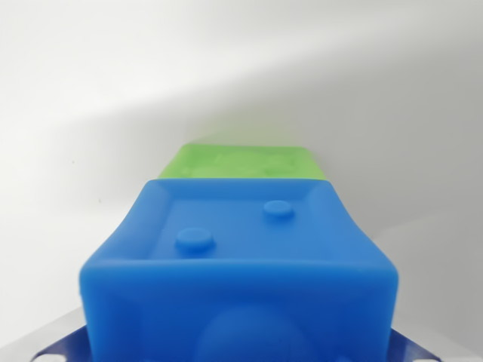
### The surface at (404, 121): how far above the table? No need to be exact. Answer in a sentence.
Its height is 0.00 m.

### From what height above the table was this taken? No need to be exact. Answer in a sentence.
It's 0.16 m up.

